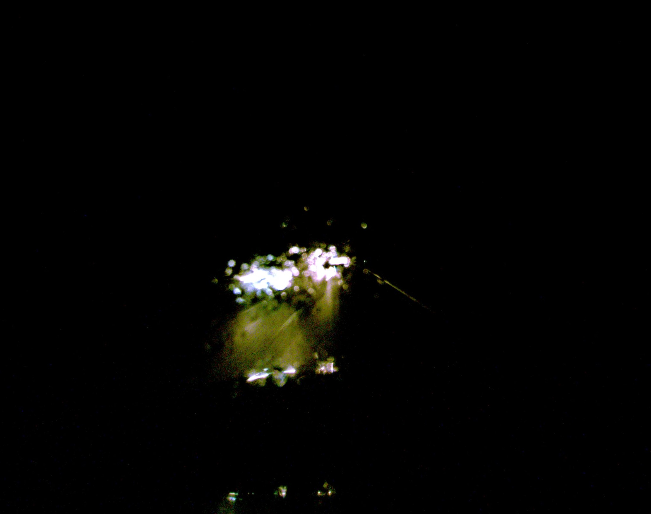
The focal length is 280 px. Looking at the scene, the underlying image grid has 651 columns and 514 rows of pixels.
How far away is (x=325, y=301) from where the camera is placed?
9.67 metres

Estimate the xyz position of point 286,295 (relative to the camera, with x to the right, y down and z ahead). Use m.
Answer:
(-1.59, 1.59, 11.90)

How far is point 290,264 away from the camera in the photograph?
1222cm

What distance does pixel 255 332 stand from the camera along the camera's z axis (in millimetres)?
6134

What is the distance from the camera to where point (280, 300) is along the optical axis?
12082 millimetres

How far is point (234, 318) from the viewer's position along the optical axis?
7304 millimetres

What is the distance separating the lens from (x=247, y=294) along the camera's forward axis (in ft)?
39.6

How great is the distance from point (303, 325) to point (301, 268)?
568 centimetres

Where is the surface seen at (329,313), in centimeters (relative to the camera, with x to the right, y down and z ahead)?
(10, 150, 765)

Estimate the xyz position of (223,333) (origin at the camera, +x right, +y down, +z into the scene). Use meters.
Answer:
(-2.09, 1.54, 6.03)

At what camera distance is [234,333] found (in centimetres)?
602

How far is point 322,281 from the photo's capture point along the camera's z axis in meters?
17.9

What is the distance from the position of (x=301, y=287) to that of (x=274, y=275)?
125cm

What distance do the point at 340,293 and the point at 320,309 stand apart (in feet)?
12.5

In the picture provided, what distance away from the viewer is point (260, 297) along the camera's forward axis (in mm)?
11943

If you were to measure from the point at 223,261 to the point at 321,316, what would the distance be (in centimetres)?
3918

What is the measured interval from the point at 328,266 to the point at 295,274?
2782 cm

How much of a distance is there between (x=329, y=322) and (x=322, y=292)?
5145mm
